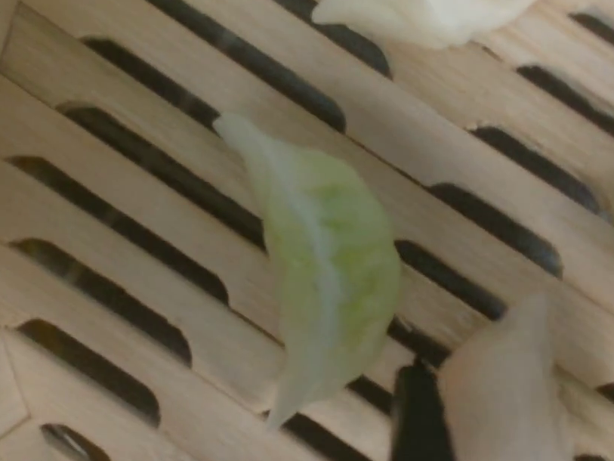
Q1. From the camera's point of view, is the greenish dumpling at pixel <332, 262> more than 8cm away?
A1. yes

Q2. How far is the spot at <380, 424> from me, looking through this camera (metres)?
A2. Approximately 0.132m.

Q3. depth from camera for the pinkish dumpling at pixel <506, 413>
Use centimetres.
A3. It's roughly 12.5cm from the lens.

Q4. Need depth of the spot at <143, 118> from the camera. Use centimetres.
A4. The camera is 13.1cm from the spot at <143, 118>.

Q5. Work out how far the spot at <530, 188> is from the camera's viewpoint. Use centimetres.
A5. 13.0cm or so.

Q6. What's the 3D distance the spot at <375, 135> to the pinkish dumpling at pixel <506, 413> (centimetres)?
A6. roughly 5.6cm

